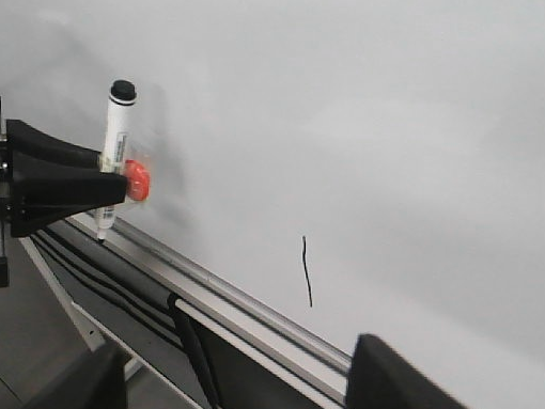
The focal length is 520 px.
<question>Report the distance the whiteboard @ (391, 127) lies ahead of the fingertips along the gripper's heading. [cm]</question>
<answer>13.1</answer>
<question>How far are the gripper fingertips from the white marker pen @ (123, 93), in cm?</question>
<answer>22.3</answer>
<question>To get my fingers lined up with the whiteboard @ (391, 127), which way and how far do I move sideways, in cm? Count right as positive.</question>
<answer>6.7</answer>
